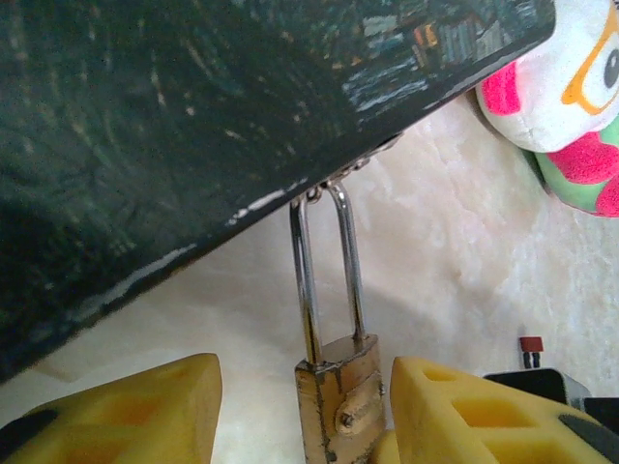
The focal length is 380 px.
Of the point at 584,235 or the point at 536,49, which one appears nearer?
the point at 536,49

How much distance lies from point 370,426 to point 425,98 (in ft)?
0.279

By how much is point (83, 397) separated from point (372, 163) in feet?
0.536

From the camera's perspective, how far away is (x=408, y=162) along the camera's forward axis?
216mm

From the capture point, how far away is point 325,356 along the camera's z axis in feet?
0.330

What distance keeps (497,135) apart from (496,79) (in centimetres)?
8.2

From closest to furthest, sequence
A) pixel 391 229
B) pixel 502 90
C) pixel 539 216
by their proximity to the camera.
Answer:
pixel 391 229 → pixel 502 90 → pixel 539 216

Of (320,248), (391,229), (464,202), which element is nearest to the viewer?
(320,248)

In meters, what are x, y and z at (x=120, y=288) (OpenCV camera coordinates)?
(-0.023, 0.007, 0.047)

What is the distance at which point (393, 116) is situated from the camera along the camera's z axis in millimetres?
71

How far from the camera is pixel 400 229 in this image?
8.07 inches

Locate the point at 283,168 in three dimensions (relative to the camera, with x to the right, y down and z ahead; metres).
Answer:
(-0.003, -0.010, 0.058)

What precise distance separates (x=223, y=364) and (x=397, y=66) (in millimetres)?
111

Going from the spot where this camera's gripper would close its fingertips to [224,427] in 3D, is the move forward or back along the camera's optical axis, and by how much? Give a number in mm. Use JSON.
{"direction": "forward", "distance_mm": 39}

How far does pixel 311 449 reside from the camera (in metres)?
0.096

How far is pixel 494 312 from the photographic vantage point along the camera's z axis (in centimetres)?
25.9

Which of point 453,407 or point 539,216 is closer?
point 453,407

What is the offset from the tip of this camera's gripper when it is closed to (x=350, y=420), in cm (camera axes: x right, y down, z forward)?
(1.1, 1.3, 0.4)

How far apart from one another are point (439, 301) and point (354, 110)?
0.592ft

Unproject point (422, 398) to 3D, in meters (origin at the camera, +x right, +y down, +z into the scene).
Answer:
(0.022, 0.031, 0.071)

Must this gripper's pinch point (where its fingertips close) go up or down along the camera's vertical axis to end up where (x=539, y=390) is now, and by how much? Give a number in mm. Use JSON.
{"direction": "down", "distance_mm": 33}

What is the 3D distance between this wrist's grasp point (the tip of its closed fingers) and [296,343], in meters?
0.062

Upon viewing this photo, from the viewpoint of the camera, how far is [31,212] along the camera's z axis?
0.042m

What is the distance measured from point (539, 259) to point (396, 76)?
30.7 centimetres

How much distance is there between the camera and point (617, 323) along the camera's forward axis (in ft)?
1.419

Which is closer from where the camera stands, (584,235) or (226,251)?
(226,251)

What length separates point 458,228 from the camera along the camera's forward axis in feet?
0.794
